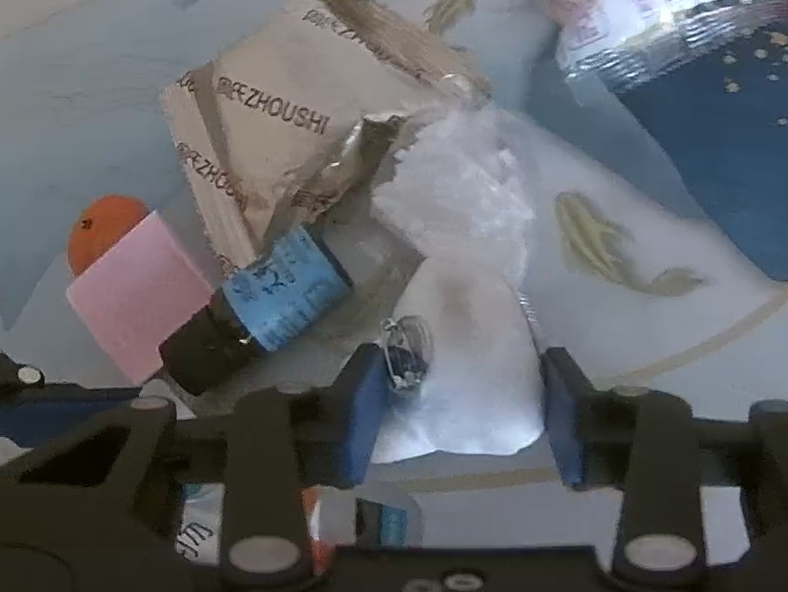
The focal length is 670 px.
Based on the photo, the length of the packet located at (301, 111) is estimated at 98 mm.
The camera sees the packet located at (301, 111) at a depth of 212 mm.
